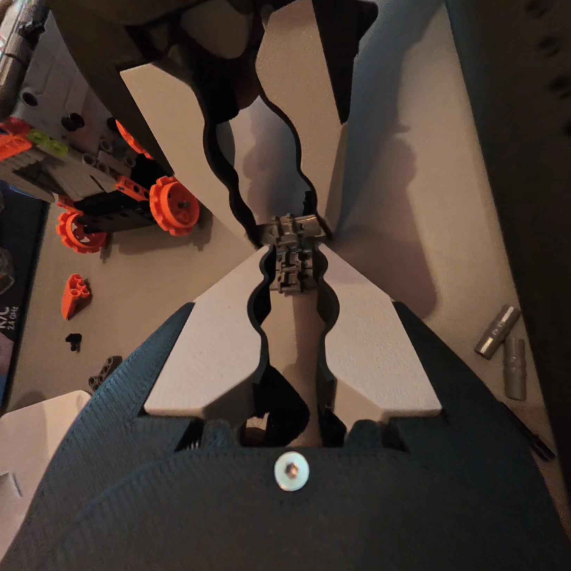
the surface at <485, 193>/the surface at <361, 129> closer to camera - the surface at <485, 193>
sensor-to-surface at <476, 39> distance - 132 mm
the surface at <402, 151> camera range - 155 mm
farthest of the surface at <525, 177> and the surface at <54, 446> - the surface at <54, 446>
